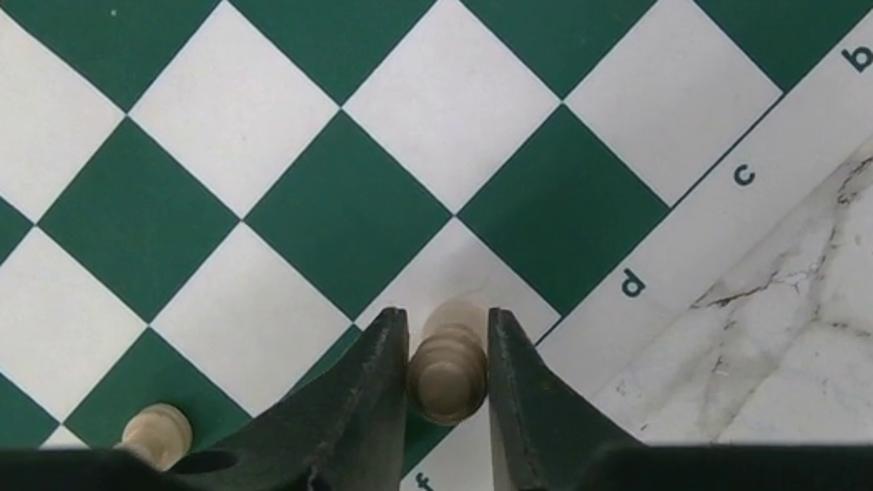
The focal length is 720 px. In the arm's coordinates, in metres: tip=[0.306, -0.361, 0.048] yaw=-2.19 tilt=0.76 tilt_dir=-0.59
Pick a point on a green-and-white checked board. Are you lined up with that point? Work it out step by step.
Green-and-white checked board: at (228, 84)
Going straight down, the gripper lands at: (447, 323)
Gap right in the image ≈ -0.052 m
Gap up in the image ≈ 0.051 m
Image right, in the arm's axes = (cos(yaw), sin(yaw)) = (cos(-2.19), sin(-2.19)) = (-0.580, -0.814)
Image up, in the arm's axes = (-sin(yaw), cos(yaw)) = (0.814, -0.580)
Move = gap right * image right + gap up * image up = -0.052 * (-0.580, -0.814) + 0.051 * (0.814, -0.580) = (0.072, 0.013) m
Target = tip + move = (0.306, -0.361) + (0.072, 0.013) = (0.378, -0.348) m
Distance to move = sqrt(0.072^2 + 0.013^2) = 0.073 m
Lined up (within 0.02 m)? 0.073 >= 0.02, so no
